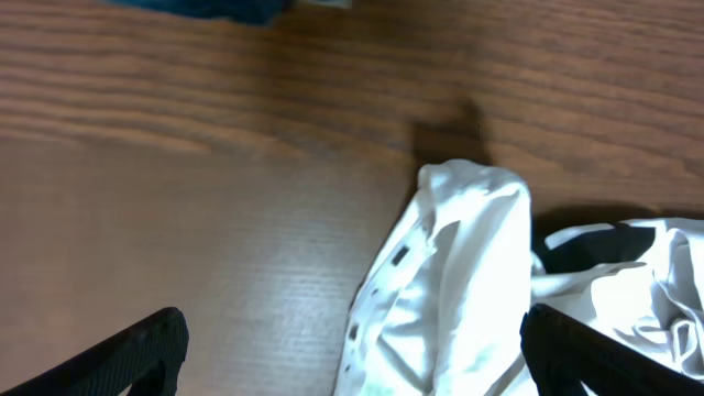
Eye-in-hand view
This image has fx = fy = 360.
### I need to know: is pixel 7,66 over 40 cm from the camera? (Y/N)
N

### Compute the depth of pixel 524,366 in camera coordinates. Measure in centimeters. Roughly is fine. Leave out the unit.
19

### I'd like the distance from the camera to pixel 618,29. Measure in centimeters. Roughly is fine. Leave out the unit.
22

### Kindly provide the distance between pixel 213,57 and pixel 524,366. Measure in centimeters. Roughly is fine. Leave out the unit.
25

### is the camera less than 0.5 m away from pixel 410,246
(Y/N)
Y

